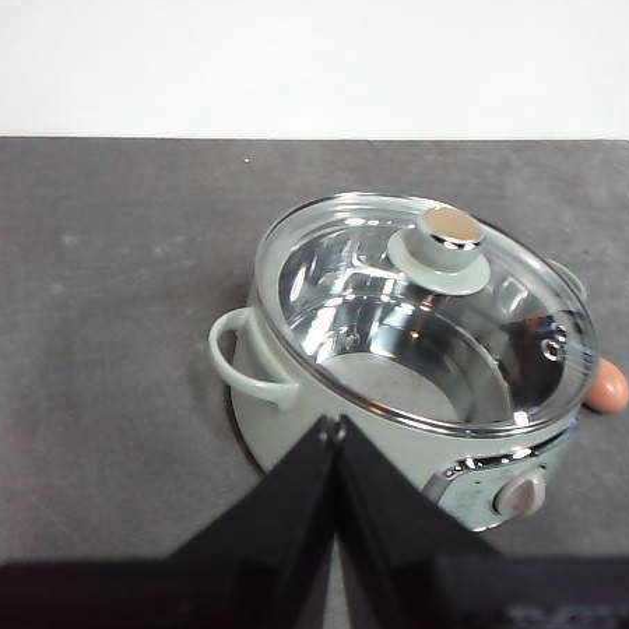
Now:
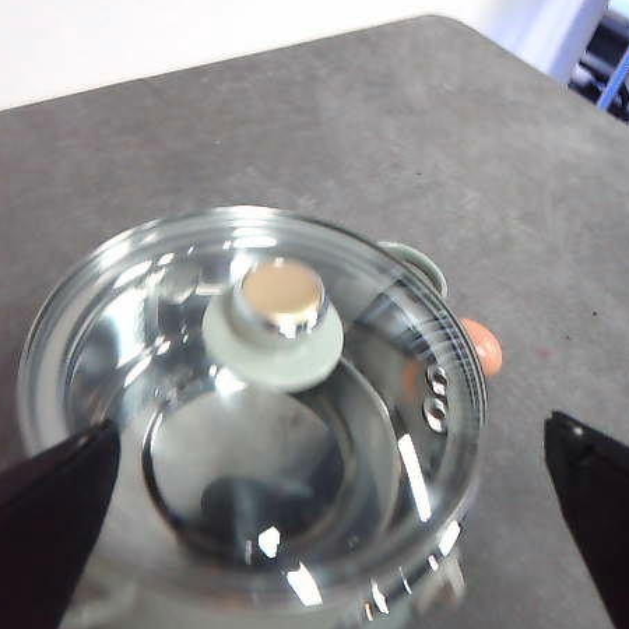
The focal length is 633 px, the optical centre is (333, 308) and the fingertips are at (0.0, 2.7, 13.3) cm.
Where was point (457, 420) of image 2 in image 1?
[569, 367]
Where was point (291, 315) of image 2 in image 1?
[455, 239]
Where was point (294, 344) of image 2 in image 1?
[451, 263]
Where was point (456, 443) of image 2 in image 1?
[565, 387]
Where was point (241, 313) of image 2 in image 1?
[419, 231]
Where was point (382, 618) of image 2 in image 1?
[472, 478]
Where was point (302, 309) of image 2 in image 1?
[464, 239]
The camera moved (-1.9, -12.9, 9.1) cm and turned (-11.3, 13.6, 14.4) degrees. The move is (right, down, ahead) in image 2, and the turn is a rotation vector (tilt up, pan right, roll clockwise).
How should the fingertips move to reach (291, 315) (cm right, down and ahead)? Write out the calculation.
In image 1: (455, 239)
Lens distortion: small
With the camera's turn undone = (455, 239) rotated by (11.3, -13.6, -14.4) degrees = (269, 100)
Shift in y = 100 - 315 = -215 px
Pixels from centre = 100 - 308 = -208 px
Depth = (focal length * move down - pixels from centre * move ahead) / shift = (633 * (-12.9) - (-208) * 9.1) / (-215) = (-8165.7 - (-1892.8)) / (-215) = -6272.9 / (-215) = 29.2 cm
Right of the camera = (x - centre x) * depth / focal length = (291 - 333) * 29.2 / 633 = -1.9 cm
Down from the camera = (y - centre y) * depth / focal length = (315 - 308) * 29.2 / 633 = 0.3 cm
From the fingertips = (right, down, depth) - fingertips = (-1.9, 0.3, 29.2) - (0.0, 2.7, 13.3) = (-1.9, -2.4, 15.9) cm
Is that point where the fingertips would close? no
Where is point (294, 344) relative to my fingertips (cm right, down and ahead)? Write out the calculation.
In image 1: (451, 263)
Lens distortion: small
With the camera's turn undone = (451, 263) rotated by (11.3, -13.6, -14.4) degrees = (271, 126)
Shift in y = 126 - 344 = -218 px
Pixels from centre = 126 - 308 = -182 px
Depth = (focal length * move down - pixels from centre * move ahead) / shift = (633 * (-12.9) - (-182) * 9.1) / (-218) = (-8165.7 - (-1656.2)) / (-218) = -6509.5 / (-218) = 29.9 cm
Right of the camera = (x - centre x) * depth / focal length = (294 - 333) * 29.9 / 633 = -1.8 cm
Down from the camera = (y - centre y) * depth / focal length = (344 - 308) * 29.9 / 633 = 1.7 cm
From the fingertips = (right, down, depth) - fingertips = (-1.8, 1.7, 29.9) - (0.0, 2.7, 13.3) = (-1.8, -1.0, 16.6) cm
Is that point where the fingertips would close? no
